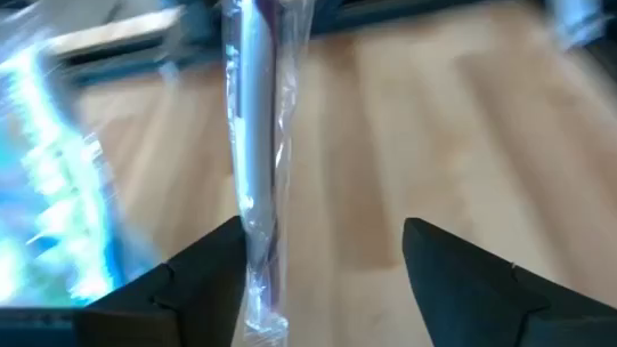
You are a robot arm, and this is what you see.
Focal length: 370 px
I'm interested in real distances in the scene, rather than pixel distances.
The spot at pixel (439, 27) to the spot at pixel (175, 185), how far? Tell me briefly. Estimated: 321 mm.
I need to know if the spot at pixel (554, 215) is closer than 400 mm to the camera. yep
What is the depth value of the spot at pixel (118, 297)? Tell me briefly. Roughly 61 mm from the viewpoint.
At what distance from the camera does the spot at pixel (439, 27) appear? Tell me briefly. Its depth is about 407 mm.
